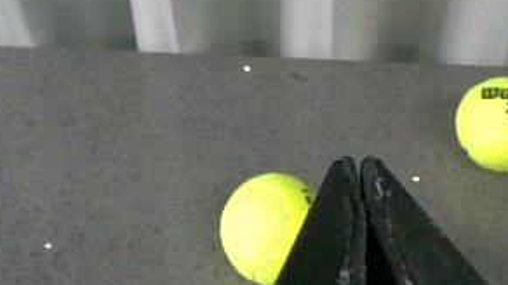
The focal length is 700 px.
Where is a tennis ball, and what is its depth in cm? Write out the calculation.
Pixel: (267, 211)
Edge pixels: (238, 270), (282, 174)
Apparent span = √((282 − 238)² + (270 − 174)²) = 106 px
Actual span ≈ 6.2 cm
Distance = focal length × actual span / apparent span = 700 × 6.2 / 106 = 40.9 cm
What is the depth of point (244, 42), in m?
0.646
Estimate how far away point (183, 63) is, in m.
0.627
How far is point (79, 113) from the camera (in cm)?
56.3
